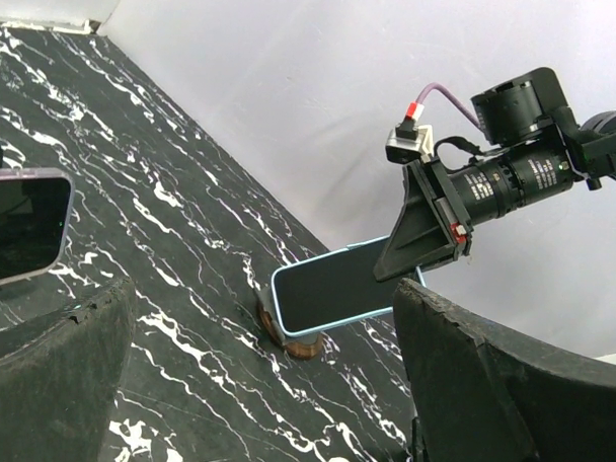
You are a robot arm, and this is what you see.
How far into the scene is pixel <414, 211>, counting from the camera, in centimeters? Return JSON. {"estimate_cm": 44.8}
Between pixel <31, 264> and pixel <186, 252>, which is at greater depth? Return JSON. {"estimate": "pixel <186, 252>"}
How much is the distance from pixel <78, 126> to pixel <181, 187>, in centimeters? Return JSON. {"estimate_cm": 13.8}
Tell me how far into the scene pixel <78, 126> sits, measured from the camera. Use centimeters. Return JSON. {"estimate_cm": 47.5}
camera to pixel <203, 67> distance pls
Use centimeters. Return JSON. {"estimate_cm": 72.0}
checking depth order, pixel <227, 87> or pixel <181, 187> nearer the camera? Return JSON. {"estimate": "pixel <181, 187>"}
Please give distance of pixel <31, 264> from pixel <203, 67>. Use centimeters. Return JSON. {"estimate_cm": 53.0}
